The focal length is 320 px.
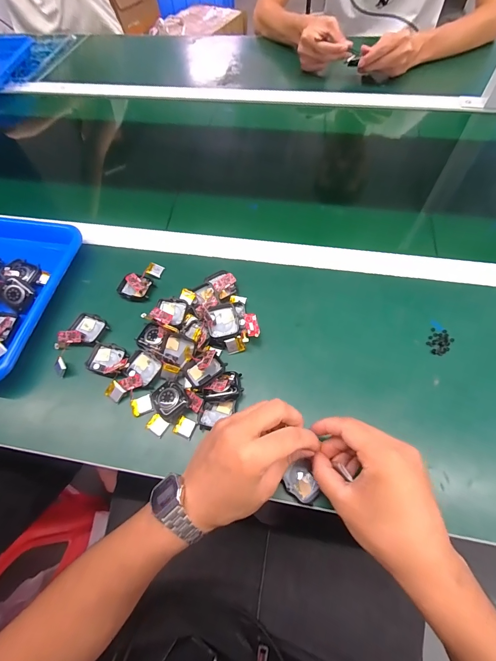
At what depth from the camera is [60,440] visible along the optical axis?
34.8 centimetres

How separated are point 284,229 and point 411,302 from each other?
0.86 meters

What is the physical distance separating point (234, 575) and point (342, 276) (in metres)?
0.45

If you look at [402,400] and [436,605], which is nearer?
[436,605]

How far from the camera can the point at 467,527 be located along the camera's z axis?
11.72 inches

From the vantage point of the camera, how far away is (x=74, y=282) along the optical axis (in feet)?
1.48

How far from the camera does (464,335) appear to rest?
15.41 inches

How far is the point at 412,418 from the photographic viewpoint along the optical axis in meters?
0.35

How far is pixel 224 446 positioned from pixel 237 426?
19mm

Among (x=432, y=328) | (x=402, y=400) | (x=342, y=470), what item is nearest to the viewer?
(x=342, y=470)

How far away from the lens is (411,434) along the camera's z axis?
1.117ft

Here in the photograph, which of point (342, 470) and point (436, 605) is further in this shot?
point (342, 470)

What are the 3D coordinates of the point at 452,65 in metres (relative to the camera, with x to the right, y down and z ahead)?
(0.448, -0.583, 0.698)

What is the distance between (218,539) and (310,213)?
100.8 cm

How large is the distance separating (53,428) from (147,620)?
0.25 m

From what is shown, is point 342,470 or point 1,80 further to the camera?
point 1,80

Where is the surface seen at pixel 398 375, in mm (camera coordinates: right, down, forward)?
(175, 52, 371)

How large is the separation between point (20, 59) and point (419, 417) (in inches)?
44.13

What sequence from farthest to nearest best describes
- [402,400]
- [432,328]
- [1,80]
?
[1,80] > [432,328] > [402,400]

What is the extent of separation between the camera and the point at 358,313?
1.330 ft

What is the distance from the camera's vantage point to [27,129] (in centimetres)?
105.0

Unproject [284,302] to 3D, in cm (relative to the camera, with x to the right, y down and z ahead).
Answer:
(4.8, -3.8, 42.4)

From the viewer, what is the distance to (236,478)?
24.9 centimetres
